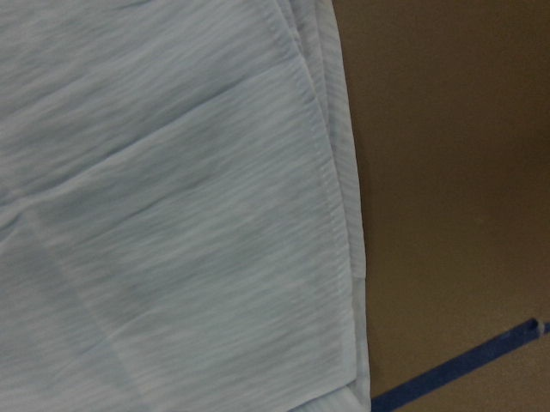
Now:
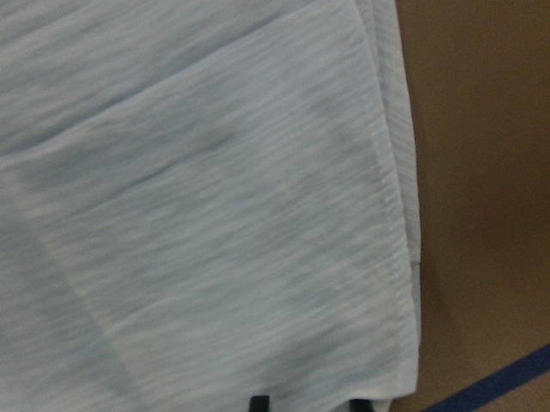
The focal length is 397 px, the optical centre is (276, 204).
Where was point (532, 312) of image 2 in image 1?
[457, 321]
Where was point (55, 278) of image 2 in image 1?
[68, 293]
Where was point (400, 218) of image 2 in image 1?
[345, 245]
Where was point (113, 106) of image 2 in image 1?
[112, 155]
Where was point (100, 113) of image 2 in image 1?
[102, 161]
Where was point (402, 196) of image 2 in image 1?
[348, 226]
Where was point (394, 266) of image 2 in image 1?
[339, 284]
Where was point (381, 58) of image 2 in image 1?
[329, 112]
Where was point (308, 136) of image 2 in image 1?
[269, 177]
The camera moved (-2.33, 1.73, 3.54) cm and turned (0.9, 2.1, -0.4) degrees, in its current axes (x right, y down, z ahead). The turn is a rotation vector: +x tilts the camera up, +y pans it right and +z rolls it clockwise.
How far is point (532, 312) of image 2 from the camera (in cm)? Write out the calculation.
In image 1: (457, 321)
Lens distortion: small
Without the rotation = (457, 321) rotated by (-0.9, -2.1, 0.4) degrees = (440, 327)
Shift in x = 440 - 532 = -92 px
Pixels from centre = 440 - 276 = 164 px
Depth = (focal length * move right - pixels from centre * move ahead) / shift = (397 * (-2.33) - 164 * 3.54) / (-92) = (-925.01 - 580.56) / (-92) = -1505.57 / (-92) = 16.4 cm
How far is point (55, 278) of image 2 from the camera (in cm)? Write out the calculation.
In image 1: (68, 293)
Lens distortion: small
Without the rotation = (68, 293) rotated by (-0.9, -2.1, 0.4) degrees = (48, 300)
Shift in y = 300 - 278 = 22 px
Pixels from centre = 300 - 204 = 96 px
Depth = (focal length * move down - pixels from centre * move ahead) / shift = (397 * 1.73 - 96 * 3.54) / 22 = (686.81 - 339.84) / 22 = 346.97 / 22 = 15.8 cm
